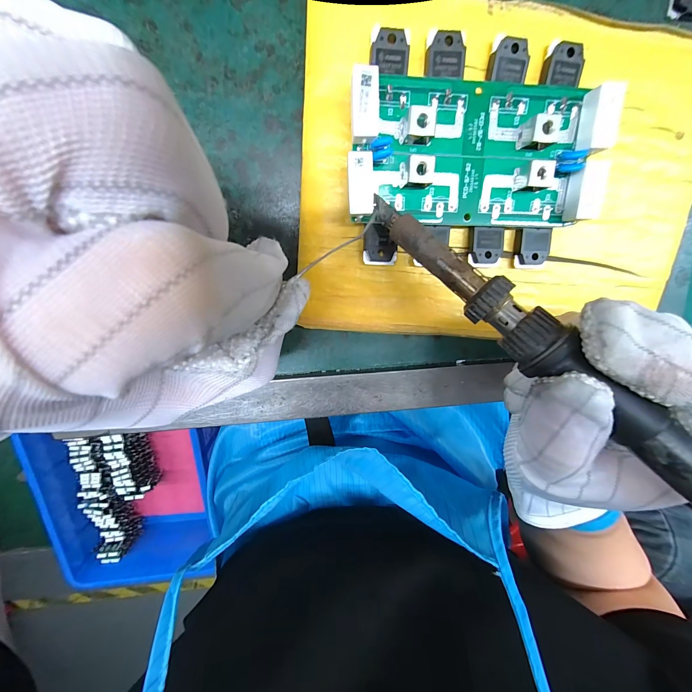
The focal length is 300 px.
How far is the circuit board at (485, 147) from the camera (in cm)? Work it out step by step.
Opposite edges: (352, 140), (616, 140)
True size: about 11.3 cm
Size in pixels = 616 - 352 = 264 px
Depth = focal length * true size / size in pixels = 300 * 11.3 / 264 = 12.8 cm
